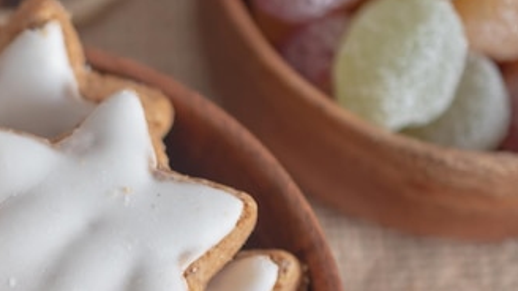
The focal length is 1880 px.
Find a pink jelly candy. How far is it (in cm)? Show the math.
Location: (316, 48)
Edges: (302, 76), (332, 13)
Size in the image = √((332 − 302)² + (76 − 13)²) = 70 px
Actual size ≈ 1.4 cm
Distance = focal length × actual size / size in the image = 1880 × 1.4 / 70 = 37.6 cm
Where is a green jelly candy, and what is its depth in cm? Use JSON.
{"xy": [400, 59], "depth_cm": 34.8}
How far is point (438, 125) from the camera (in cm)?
36.3
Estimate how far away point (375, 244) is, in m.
0.38
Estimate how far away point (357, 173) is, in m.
0.36
